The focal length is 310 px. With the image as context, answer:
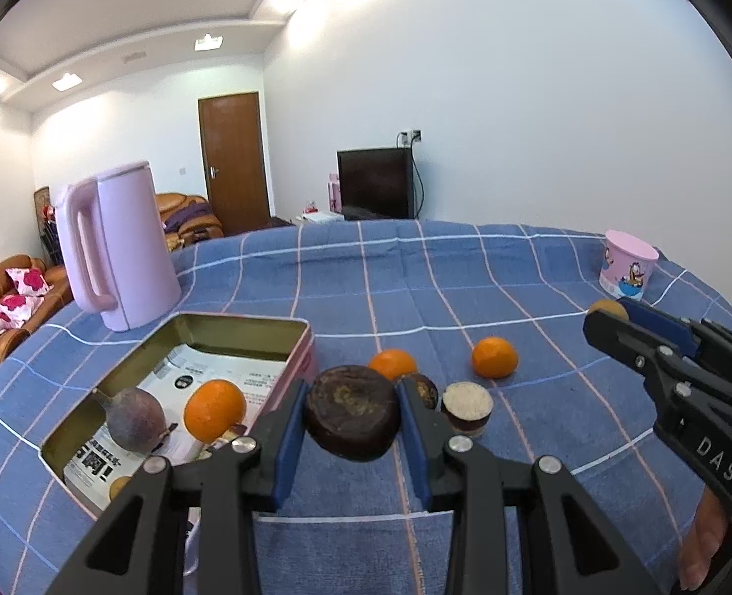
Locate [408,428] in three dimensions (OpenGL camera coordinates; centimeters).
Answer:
(1.4, -4.3, -9.2)

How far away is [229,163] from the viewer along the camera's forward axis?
3654mm

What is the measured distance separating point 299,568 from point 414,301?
295mm

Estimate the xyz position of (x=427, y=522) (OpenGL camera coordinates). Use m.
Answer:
(0.035, -0.120, -0.128)

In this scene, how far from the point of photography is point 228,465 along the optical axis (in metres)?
0.06

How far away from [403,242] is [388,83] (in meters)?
1.75

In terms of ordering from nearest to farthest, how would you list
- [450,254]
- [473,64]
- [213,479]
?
[213,479]
[450,254]
[473,64]

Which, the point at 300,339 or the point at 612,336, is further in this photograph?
the point at 300,339

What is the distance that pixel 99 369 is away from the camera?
238 millimetres

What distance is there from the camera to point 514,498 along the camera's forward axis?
62 mm

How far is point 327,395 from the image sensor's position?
0.10 m

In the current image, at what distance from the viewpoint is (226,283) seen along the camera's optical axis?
1.344ft

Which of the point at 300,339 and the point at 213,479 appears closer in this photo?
the point at 213,479

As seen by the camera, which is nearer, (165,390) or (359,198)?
(165,390)

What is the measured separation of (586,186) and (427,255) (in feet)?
3.18

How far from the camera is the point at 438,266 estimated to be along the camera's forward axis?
16.35 inches

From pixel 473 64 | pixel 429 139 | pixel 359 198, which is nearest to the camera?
pixel 473 64

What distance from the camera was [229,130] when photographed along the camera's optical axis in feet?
11.35

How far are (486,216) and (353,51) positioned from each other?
163.7cm

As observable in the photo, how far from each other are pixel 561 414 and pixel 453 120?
1555 mm

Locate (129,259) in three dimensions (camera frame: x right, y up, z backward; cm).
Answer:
(-29.9, 5.3, -29.9)

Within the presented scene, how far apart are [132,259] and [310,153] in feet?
9.44

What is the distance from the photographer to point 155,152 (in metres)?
2.96
